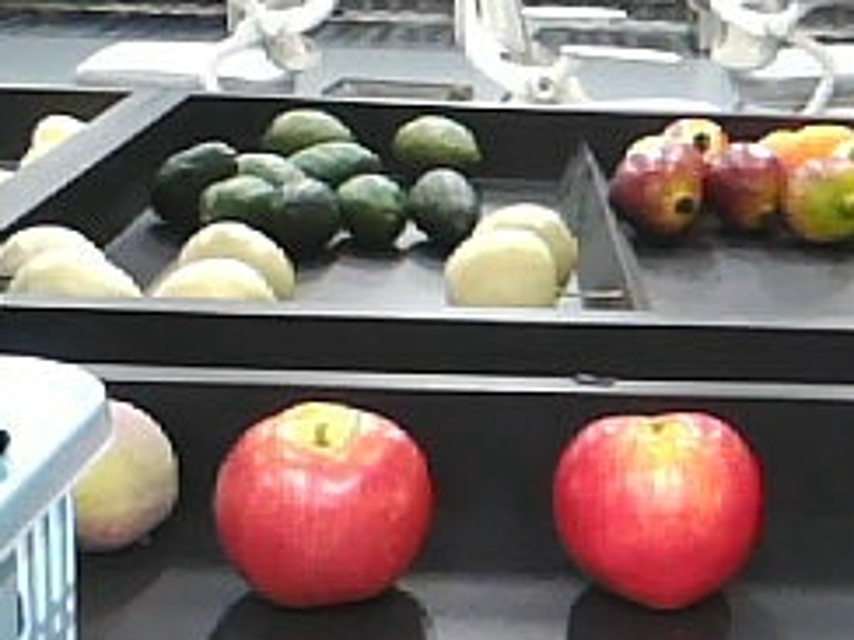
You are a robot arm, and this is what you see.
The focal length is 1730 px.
(1) Am I right that the deep-red apple seen at (327, 480) is wider than 2.4 in? Answer in JSON.
Solution: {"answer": true}
